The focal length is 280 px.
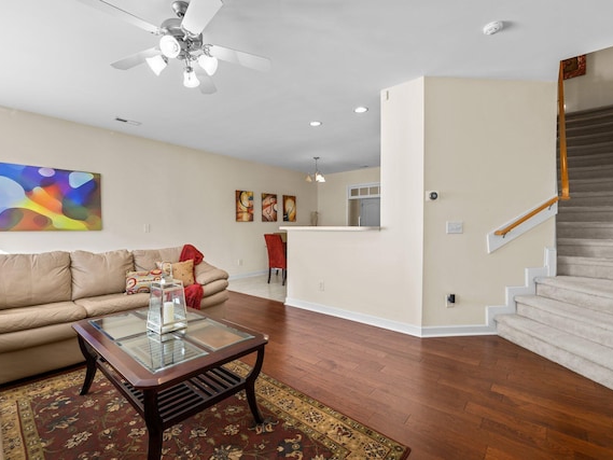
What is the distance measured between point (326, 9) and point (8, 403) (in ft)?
10.7

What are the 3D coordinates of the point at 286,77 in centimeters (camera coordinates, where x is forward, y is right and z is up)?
(273, -20, 148)

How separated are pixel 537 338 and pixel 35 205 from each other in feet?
18.6

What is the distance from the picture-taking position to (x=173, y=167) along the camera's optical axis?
4938 millimetres

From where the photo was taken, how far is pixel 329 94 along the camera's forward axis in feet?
10.3

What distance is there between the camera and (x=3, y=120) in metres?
3.30

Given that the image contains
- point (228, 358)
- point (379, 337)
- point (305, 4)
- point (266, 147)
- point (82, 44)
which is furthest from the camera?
point (266, 147)

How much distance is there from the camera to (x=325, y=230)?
3.61m

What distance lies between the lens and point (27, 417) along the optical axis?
162 cm

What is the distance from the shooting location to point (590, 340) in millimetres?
2311

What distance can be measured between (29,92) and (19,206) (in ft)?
4.53

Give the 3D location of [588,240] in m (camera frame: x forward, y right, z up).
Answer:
(3.13, 3.03, -0.12)

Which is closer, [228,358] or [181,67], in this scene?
[228,358]

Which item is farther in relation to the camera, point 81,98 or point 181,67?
point 81,98

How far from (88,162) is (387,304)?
14.5 feet

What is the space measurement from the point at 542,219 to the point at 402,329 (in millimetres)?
1814

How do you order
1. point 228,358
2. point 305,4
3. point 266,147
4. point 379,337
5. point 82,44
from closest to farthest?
point 228,358, point 305,4, point 82,44, point 379,337, point 266,147

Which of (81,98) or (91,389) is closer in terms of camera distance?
(91,389)

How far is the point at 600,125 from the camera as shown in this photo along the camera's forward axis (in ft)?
14.9

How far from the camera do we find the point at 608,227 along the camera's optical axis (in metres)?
3.25

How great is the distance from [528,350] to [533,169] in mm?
1775

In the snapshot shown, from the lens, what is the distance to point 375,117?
3.86 m

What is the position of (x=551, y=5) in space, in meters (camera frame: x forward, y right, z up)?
(1.92, 1.62, 1.48)
